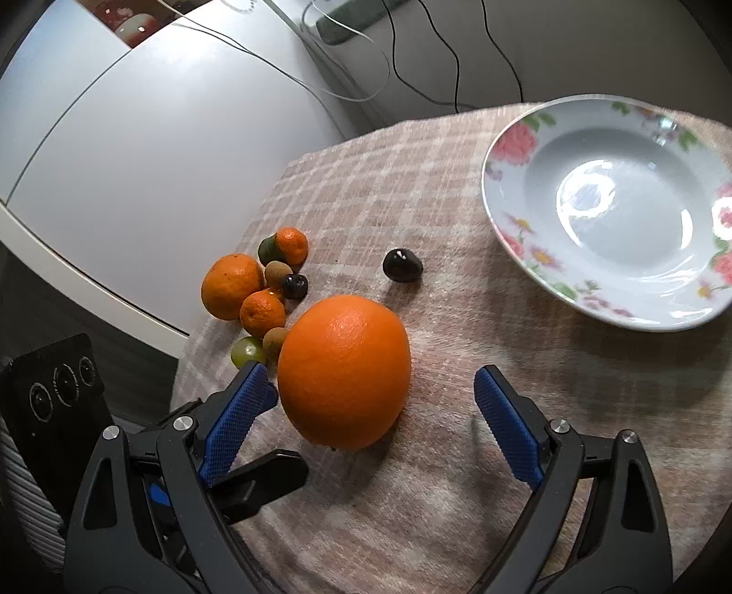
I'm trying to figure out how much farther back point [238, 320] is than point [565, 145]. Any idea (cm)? 15.1 centimetres
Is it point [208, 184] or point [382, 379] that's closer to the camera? point [382, 379]
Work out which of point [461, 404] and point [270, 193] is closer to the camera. point [461, 404]
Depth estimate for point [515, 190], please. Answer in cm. 14.0 centimetres
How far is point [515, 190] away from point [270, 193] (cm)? 39.0 centimetres
